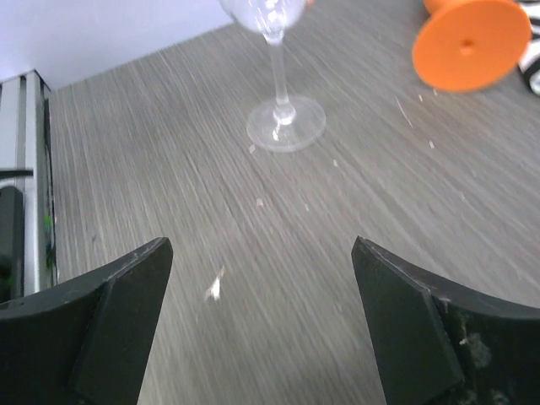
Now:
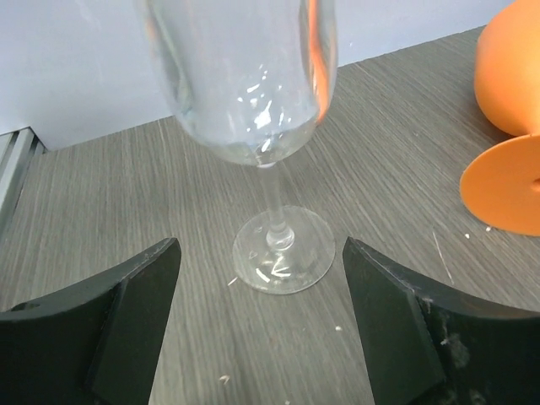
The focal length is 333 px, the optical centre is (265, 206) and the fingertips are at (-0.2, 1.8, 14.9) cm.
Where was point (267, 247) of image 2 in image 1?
[275, 122]
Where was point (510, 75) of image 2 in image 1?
out of view
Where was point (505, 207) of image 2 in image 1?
[445, 70]
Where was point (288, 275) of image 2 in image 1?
[294, 138]
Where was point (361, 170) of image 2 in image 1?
[339, 67]
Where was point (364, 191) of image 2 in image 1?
[343, 80]
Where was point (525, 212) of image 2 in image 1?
[458, 71]
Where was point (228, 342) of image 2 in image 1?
[258, 184]
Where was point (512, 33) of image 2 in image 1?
out of view
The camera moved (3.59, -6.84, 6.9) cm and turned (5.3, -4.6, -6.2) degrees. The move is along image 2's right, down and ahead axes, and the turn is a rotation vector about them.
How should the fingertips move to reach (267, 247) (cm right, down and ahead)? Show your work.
Same point in image 1: (275, 122)
Lens distortion: small
Corrected for the turn = (275, 122) rotated by (-5.3, 4.6, 6.2) degrees = (309, 157)
Parallax in y = 157 − 247 = -90 px
Pixels from centre = 157 − 206 = -49 px
Depth = (focal length × move down − pixels from centre × move ahead) / parallax = (333 × (-6.84) − (-49) × 6.9) / (-90) = (-2277.72 − (-338.1)) / (-90) = -1939.62 / (-90) = 21.6 cm
Right of the camera = (x − centre x) × depth / focal length = (267 − 265) × 21.6 / 333 = 0.1 cm
Down from the camera = (y − centre y) × depth / focal length = (247 − 206) × 21.6 / 333 = 2.7 cm
From the fingertips = (right, down, depth) − fingertips = (0.1, 2.7, 21.6) − (-0.2, 1.8, 14.9) = (0.3, 0.9, 6.7) cm
Between the fingers? no
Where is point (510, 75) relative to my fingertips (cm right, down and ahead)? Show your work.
Same point in image 1: out of view, so can't triangulate
Depth ≈ 22.2 cm
Right of the camera ≈ 16.6 cm
Down from the camera ≈ -8.9 cm
From the fingertips = (right, down, depth) − fingertips = (16.6, -8.9, 22.2) − (-0.2, 1.8, 14.9) = (16.8, -10.7, 7.3) cm
Between the fingers? no
